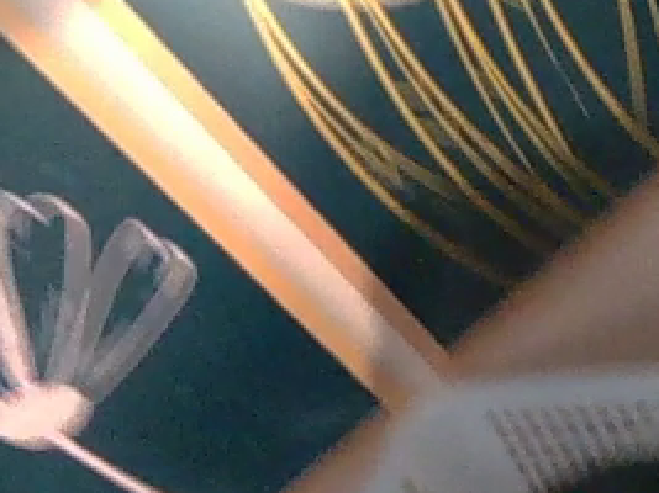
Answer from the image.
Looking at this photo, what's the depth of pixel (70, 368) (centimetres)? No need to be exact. Depth: 45 cm.
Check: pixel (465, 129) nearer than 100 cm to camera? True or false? True
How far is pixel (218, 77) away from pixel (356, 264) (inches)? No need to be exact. Just about 5 in.
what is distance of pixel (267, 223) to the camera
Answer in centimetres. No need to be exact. Roughly 45 cm from the viewpoint.
